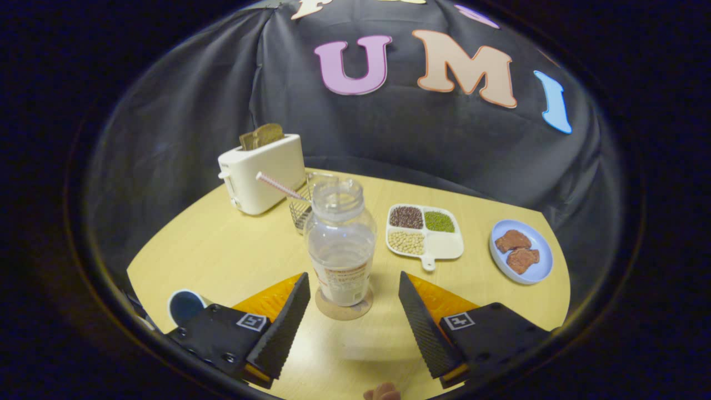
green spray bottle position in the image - not found
camera range to the spot at pixel (247, 286) - 245 mm
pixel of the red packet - not visible
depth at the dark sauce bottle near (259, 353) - not in the image
